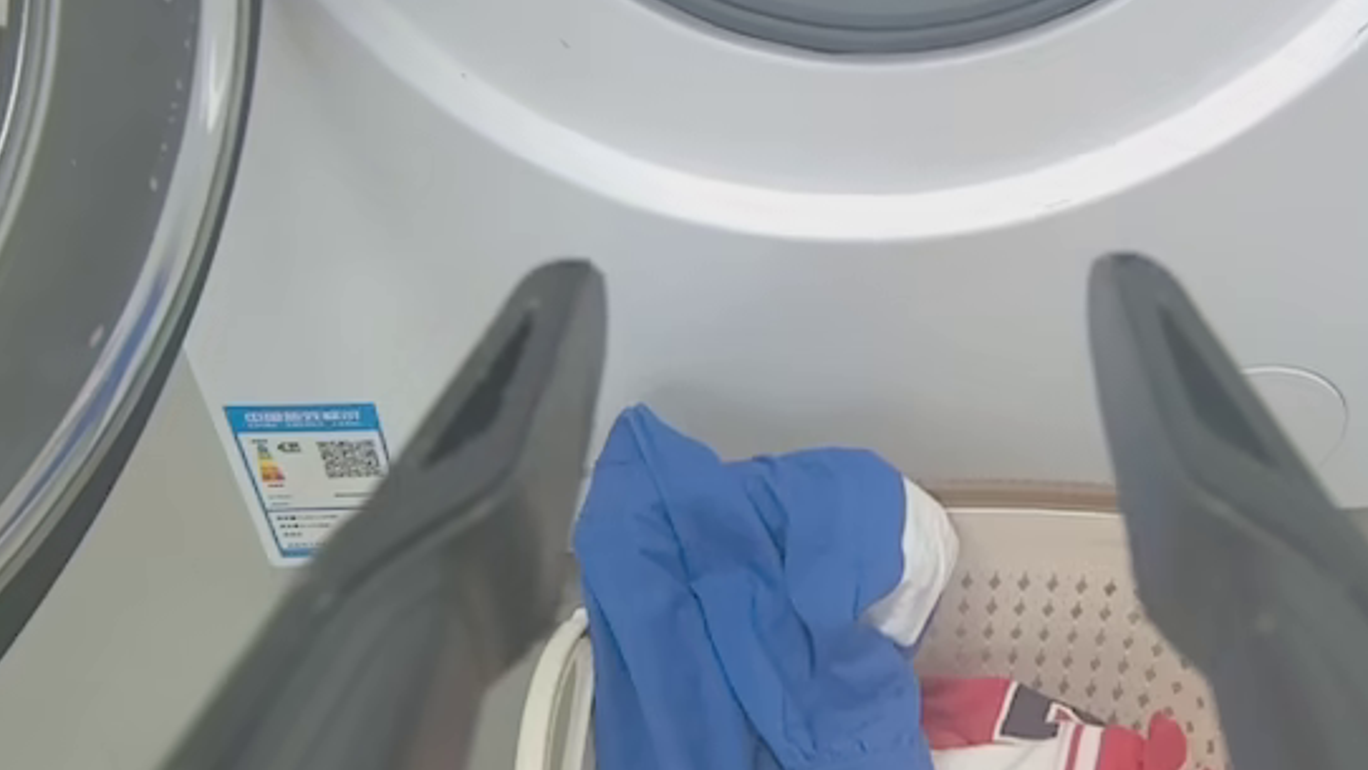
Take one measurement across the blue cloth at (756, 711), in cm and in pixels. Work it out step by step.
Real size ≈ 12.4 cm
Edges: (593, 726), (917, 697)
Size in the image = √((917 − 593)² + (726 − 697)²) = 325 px
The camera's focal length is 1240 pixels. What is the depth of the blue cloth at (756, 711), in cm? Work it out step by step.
Depth = focal length × real size / size in the image = 1240 × 12.4 / 325 = 47.3 cm
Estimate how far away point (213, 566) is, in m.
0.672
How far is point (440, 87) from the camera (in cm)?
48.2
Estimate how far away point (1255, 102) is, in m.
0.516
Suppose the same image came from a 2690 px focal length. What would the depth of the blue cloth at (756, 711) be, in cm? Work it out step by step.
Depth = focal length × real size / size in the image = 2690 × 12.4 / 325 = 102.6 cm
